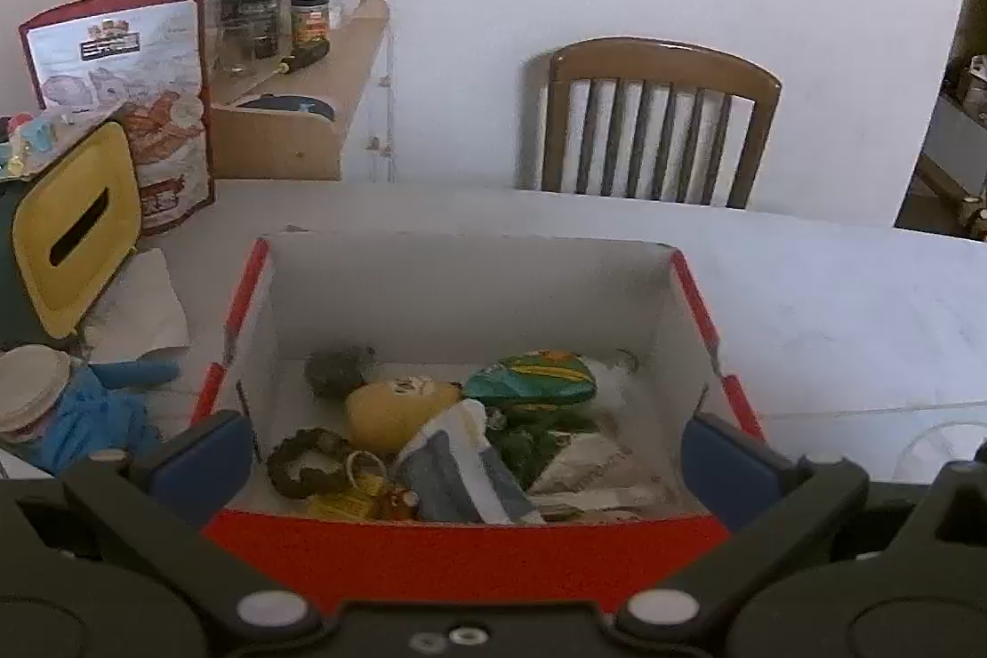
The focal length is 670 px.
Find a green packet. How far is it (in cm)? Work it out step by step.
Pixel: (541, 377)
Endpoints: (468, 380), (594, 380)
Apparent span = 594 - 468 = 126 px
Physical span ≈ 7.9 cm
Distance = focal length · physical span / apparent span = 670 · 7.9 / 126 = 42.0 cm
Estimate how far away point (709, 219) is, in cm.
68.7
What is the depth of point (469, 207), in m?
0.68
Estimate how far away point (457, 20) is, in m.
1.23
